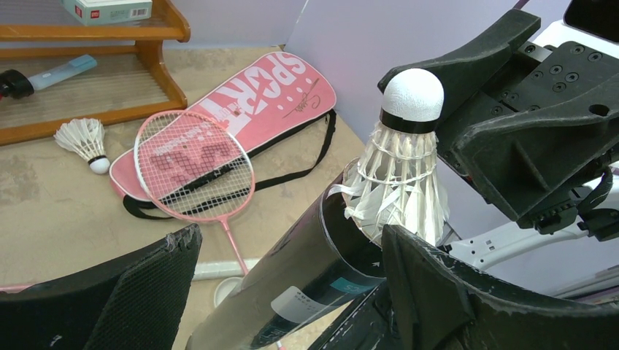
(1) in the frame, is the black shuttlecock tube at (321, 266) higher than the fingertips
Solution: No.
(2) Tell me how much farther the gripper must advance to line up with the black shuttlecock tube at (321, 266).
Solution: 0.6 cm.
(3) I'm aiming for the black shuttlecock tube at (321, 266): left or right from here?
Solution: From what I can see, right.
